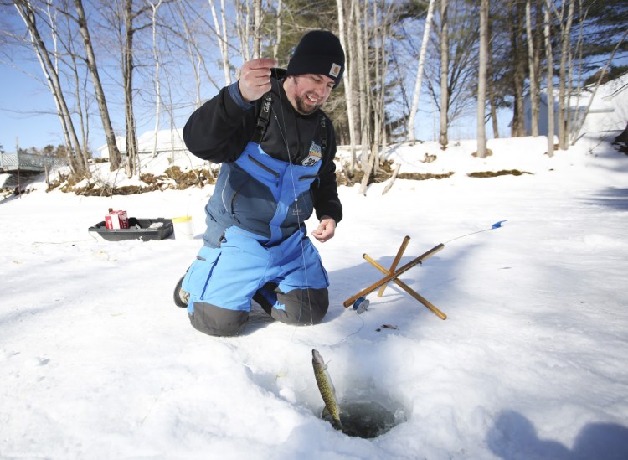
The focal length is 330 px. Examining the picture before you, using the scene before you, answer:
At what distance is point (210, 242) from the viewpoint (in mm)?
2090

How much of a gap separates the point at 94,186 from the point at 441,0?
1529 centimetres

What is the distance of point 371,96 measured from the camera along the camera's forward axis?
11055 mm

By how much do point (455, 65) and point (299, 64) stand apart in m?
19.9

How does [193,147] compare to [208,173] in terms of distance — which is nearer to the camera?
[193,147]

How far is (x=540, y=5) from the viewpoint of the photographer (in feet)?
39.2

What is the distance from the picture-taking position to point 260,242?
6.83ft

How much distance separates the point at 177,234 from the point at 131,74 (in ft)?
45.1

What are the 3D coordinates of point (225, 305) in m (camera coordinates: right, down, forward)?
(-0.51, 0.43, 1.90)

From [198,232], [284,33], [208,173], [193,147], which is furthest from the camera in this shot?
[208,173]

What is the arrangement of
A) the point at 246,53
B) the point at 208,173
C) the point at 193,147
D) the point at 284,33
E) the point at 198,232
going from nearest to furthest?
the point at 193,147 < the point at 198,232 < the point at 246,53 < the point at 284,33 < the point at 208,173

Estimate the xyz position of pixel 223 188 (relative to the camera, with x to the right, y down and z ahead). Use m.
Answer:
(-0.55, -0.26, 2.03)

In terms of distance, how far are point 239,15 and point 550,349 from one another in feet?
32.5

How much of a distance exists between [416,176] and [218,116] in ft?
32.3

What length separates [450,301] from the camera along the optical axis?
88.6 inches

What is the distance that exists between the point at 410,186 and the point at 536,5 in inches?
356

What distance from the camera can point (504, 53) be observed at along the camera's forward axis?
15078 millimetres

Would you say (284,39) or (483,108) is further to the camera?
(284,39)

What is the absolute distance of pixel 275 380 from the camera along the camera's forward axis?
151cm

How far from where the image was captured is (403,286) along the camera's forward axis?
2119 millimetres

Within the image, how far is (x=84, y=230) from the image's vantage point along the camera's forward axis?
5.52 m

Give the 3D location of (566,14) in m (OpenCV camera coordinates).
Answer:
(8.43, -7.18, 11.02)

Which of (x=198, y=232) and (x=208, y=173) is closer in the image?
(x=198, y=232)
